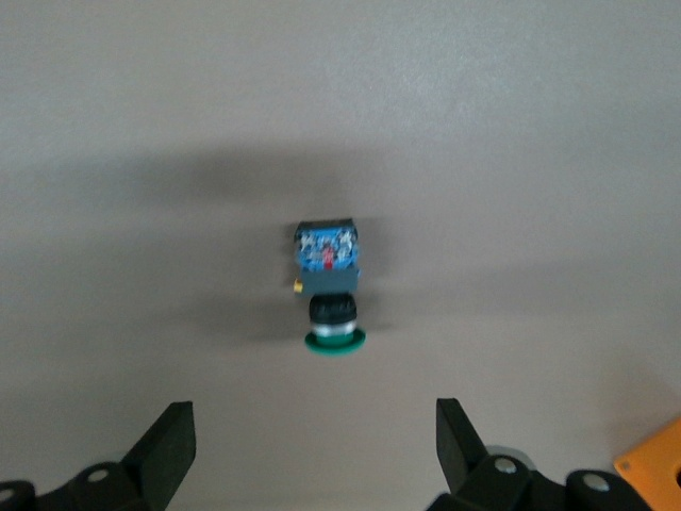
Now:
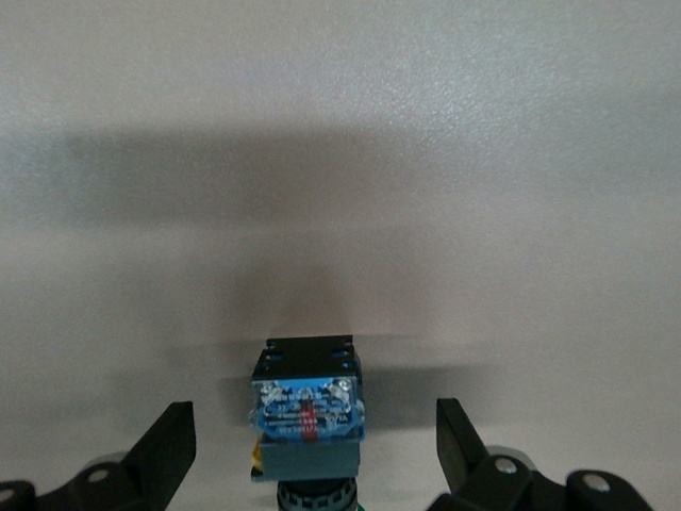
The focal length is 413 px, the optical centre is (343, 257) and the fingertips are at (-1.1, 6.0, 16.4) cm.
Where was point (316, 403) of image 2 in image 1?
[332, 245]
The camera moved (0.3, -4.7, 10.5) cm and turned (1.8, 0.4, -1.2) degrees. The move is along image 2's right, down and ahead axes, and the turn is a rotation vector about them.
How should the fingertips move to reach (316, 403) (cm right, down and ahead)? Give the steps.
Match in image 1: (332, 245)
Lens distortion: small
Without the rotation = (332, 245) rotated by (-1.8, -0.4, 1.2) degrees = (329, 258)
Disparity in y = 258 - 403 = -145 px
Pixels from centre = 258 - 257 = 1 px
Depth = (focal length * move down - pixels from centre * move ahead) / disparity = (413 * (-4.7) - 1 * 10.5) / (-145) = (-1941.1 - 10.5) / (-145) = -1951.6 / (-145) = 13.5 cm
Right of the camera = (x - centre x) * depth / focal length = (316 - 343) * 13.5 / 413 = -0.9 cm
Down from the camera = (y - centre y) * depth / focal length = (403 - 257) * 13.5 / 413 = 4.8 cm
From the fingertips = (right, down, depth) - fingertips = (-0.9, 4.8, 13.5) - (-1.1, 6.0, 16.4) = (0.2, -1.2, -2.9) cm
Between the fingers? maybe
